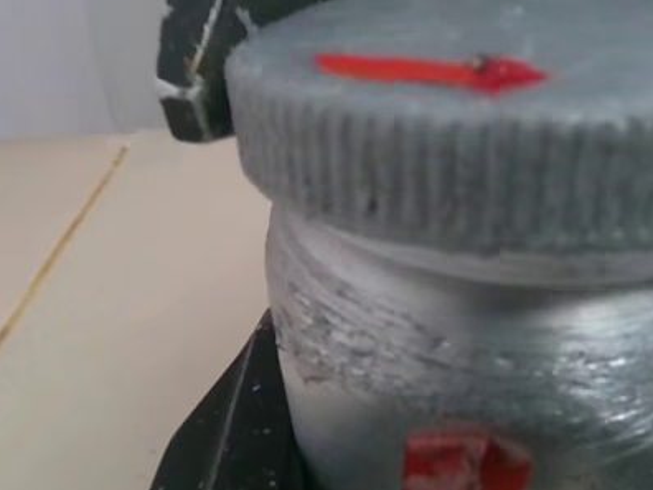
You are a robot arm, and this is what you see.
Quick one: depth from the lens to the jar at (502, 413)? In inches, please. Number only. 2.0
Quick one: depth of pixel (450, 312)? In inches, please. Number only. 2.0
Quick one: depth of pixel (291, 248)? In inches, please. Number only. 2.3
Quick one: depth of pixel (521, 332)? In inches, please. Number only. 2.0
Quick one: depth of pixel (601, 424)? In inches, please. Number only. 2.0
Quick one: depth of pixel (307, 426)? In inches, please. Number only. 2.4
